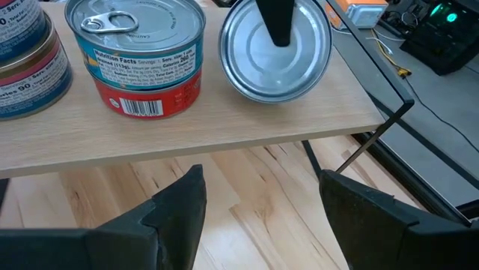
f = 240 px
The gripper must shift which way to line up with the blue-and-red labelled round tin located at x=138, y=36, left or right?
left
How far must the fingertips go to be at the red-labelled tin located at x=153, y=104 (millimeters)? Digits only.
104
Estimate the straight-line distance from the gripper tips to the silver pull-tab lid located at x=97, y=25. (Unit: millimeters) Digits only.
135
Should the gripper go up or down in the onboard camera view so it's aimed squarely at the blue-and-red labelled round tin located at x=138, y=36?
up
What's the distance from the claw tips to the blue-label can located at x=35, y=78 (millimeters)? Digits only.
164
